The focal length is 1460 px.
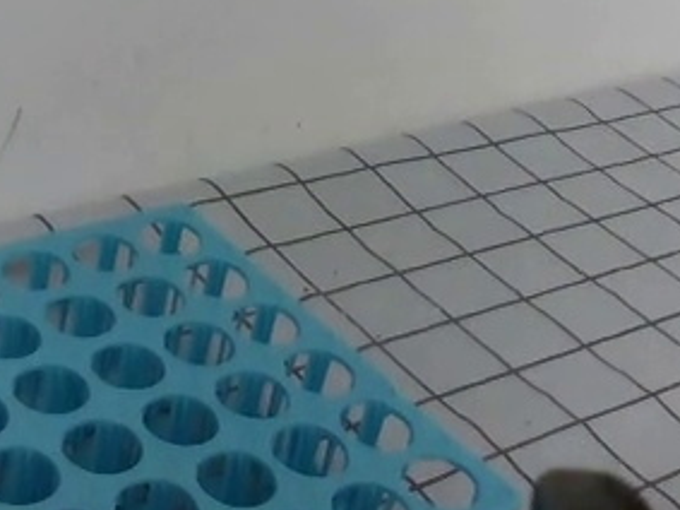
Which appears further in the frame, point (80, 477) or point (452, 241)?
point (452, 241)

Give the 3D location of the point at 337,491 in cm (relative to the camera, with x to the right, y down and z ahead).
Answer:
(-0.1, 7.7, 48.1)

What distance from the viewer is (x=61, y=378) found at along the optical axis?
0.504 metres

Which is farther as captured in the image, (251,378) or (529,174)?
(529,174)

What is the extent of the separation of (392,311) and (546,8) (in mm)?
245

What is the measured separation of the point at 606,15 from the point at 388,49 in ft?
0.557

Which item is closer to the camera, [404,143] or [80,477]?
[80,477]

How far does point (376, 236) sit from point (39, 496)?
29.6 centimetres

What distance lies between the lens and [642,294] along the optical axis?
0.727 meters

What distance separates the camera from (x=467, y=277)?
70.7cm

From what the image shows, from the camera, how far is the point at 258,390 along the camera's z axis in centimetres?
51.9

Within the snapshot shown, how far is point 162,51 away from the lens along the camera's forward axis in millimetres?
667

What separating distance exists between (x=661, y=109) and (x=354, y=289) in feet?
1.098

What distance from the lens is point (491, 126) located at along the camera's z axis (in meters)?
0.864

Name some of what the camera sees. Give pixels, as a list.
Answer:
- rack (476, 501)

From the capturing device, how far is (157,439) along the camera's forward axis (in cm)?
47.6

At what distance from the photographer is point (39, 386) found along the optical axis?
50.5 cm

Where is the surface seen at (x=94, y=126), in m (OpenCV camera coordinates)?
(-0.113, -0.059, 0.667)
